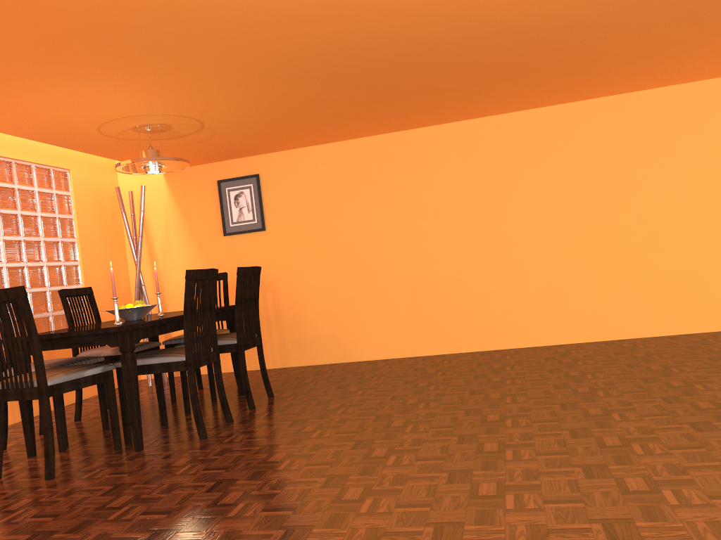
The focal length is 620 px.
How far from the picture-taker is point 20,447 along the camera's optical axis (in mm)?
3214

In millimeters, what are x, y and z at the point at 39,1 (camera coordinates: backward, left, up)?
(-2074, 1068, 892)

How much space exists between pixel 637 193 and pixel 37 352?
150 inches

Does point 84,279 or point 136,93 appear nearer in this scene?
point 136,93

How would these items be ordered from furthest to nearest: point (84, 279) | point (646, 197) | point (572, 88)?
point (84, 279) > point (646, 197) > point (572, 88)

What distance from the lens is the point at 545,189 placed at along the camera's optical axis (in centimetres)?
450

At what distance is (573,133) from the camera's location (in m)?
4.45

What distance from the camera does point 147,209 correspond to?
523cm

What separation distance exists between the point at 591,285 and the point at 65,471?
3.49 m

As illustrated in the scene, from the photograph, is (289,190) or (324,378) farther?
(289,190)

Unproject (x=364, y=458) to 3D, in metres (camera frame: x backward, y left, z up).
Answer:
(-2.33, -0.01, -0.71)

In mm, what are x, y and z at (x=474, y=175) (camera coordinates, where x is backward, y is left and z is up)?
(-4610, -840, 699)

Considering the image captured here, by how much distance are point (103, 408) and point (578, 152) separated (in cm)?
351

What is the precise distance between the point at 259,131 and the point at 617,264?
105 inches

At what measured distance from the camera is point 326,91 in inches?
136

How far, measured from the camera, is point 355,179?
482cm

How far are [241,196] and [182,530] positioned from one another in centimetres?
348

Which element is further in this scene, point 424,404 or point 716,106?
point 716,106

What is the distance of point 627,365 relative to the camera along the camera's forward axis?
136 inches

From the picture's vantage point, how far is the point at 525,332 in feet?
14.9

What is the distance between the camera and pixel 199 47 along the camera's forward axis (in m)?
2.63

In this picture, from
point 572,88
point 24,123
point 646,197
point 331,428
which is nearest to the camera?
point 331,428

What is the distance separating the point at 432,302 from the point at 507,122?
1430 mm
